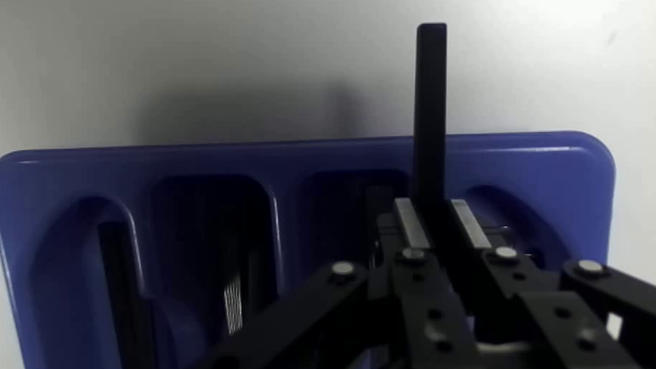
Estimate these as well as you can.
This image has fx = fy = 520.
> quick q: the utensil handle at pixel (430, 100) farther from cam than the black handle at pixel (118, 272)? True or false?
False
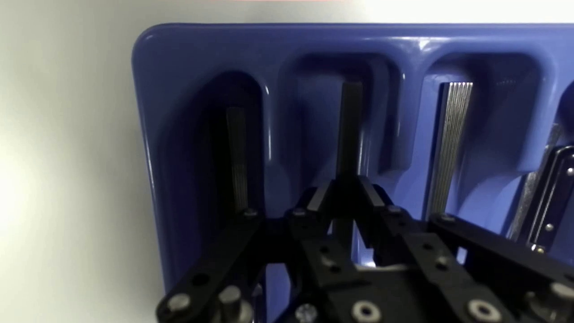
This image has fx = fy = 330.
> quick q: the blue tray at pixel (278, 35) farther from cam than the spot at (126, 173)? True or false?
False
